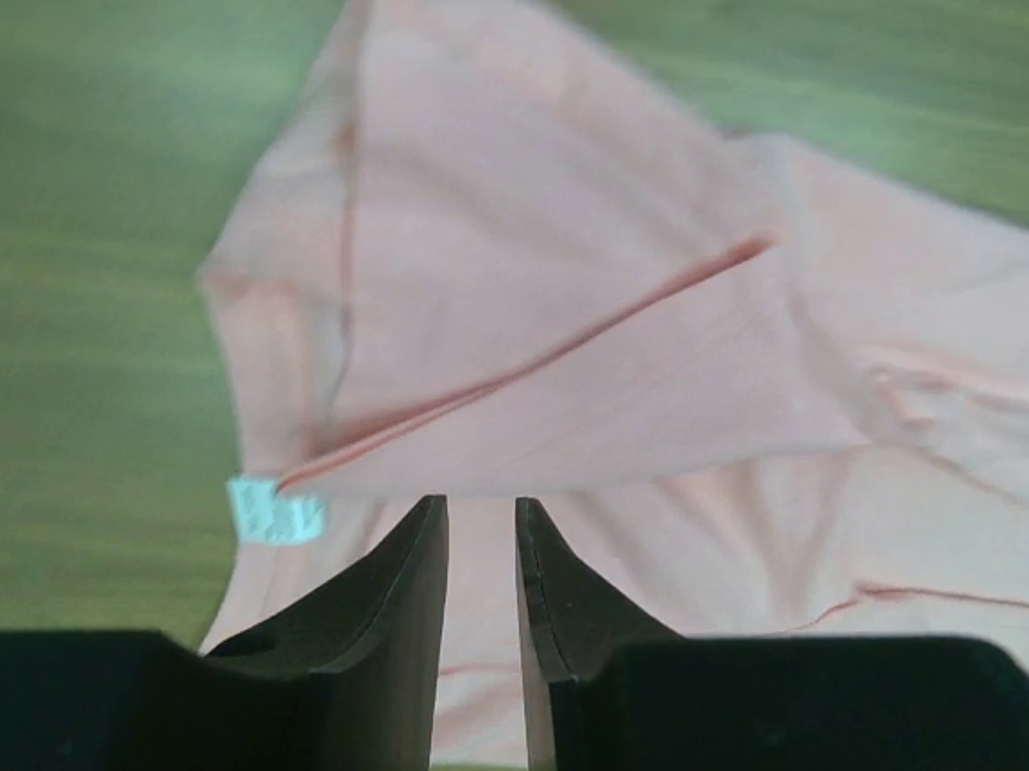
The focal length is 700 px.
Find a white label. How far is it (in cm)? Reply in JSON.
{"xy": [267, 517], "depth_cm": 25.8}
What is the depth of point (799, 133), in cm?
23.0
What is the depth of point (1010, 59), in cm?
22.8
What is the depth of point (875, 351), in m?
0.256
